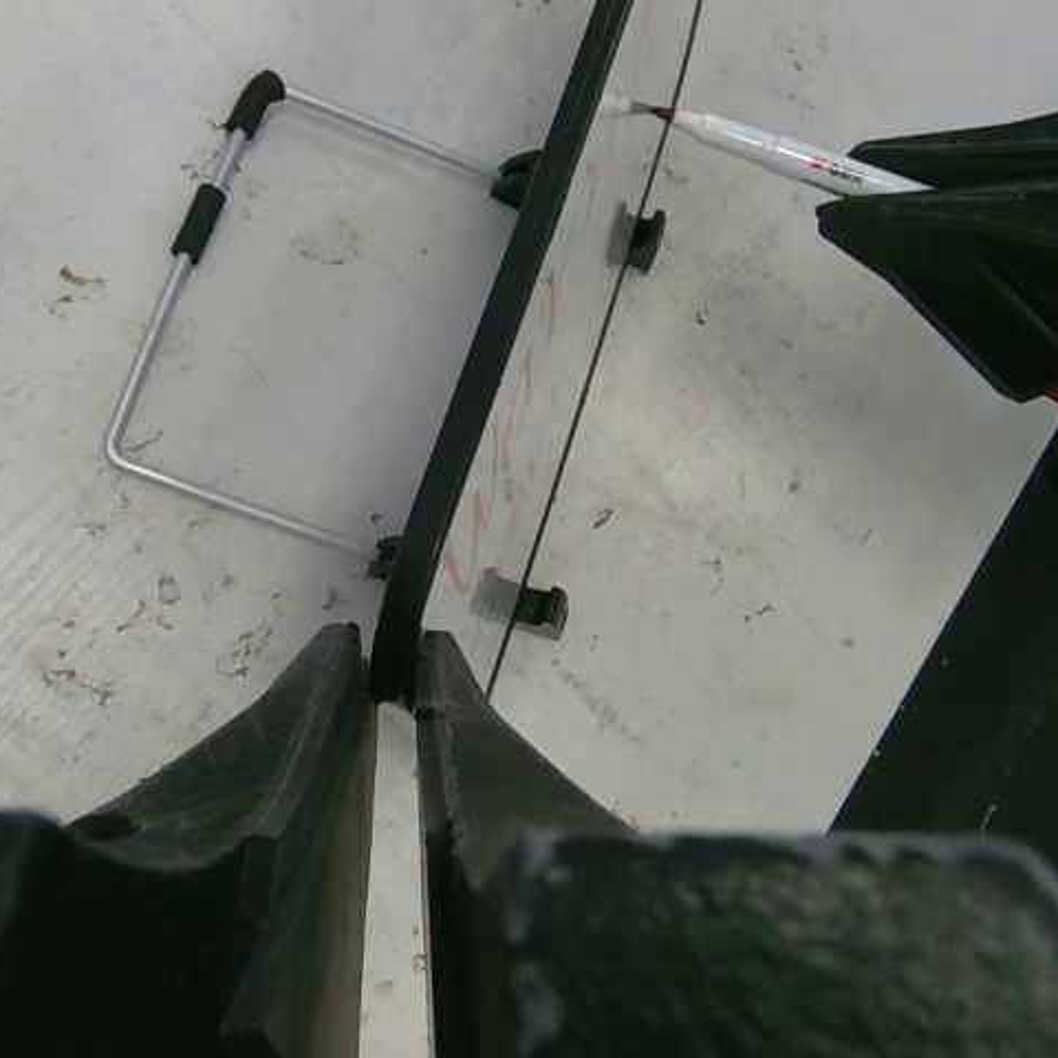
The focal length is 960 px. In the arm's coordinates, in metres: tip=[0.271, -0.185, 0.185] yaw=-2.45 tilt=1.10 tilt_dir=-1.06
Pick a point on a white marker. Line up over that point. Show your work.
White marker: at (774, 153)
Going straight down, the gripper lands at: (224, 684)
Error right in the image ≈ 0.128 m
Error up in the image ≈ 0.146 m
Image right, in the arm's axes = (cos(yaw), sin(yaw)) = (cos(-2.45), sin(-2.45)) = (-0.770, -0.638)
Image up, in the arm's axes = (-sin(yaw), cos(yaw)) = (0.638, -0.770)
Move = error right * image right + error up * image up = 0.128 * (-0.770, -0.638) + 0.146 * (0.638, -0.770) = (-0.005, -0.194) m
New position = tip + move = (0.271, -0.185) + (-0.005, -0.194) = (0.266, -0.379) m
Distance to move = sqrt((-0.005)^2 + (-0.194)^2) = 0.194 m
Lined up to begin with (within 0.02 m)? 0.194 >= 0.02, so no
